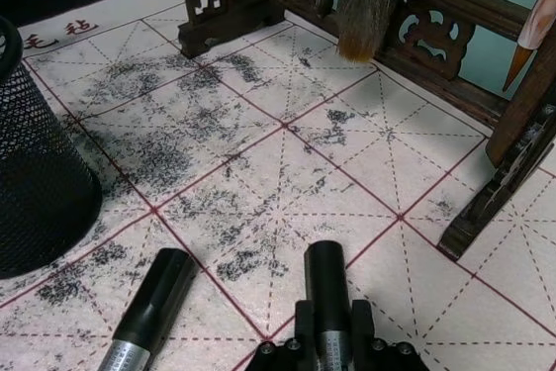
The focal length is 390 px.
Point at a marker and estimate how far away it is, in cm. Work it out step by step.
Position in the image: (145, 323)
Opposite edges: (115, 332), (154, 354)
Span in pixels = sqrt((154 - 115)^2 + (354 - 332)^2) = 45 px
Physical span: about 1.9 cm
Depth = focal length * physical span / span in pixels = 390 * 1.9 / 45 = 16.5 cm
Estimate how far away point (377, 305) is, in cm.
19.4
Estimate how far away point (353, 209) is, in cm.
22.9
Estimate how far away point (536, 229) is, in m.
0.225
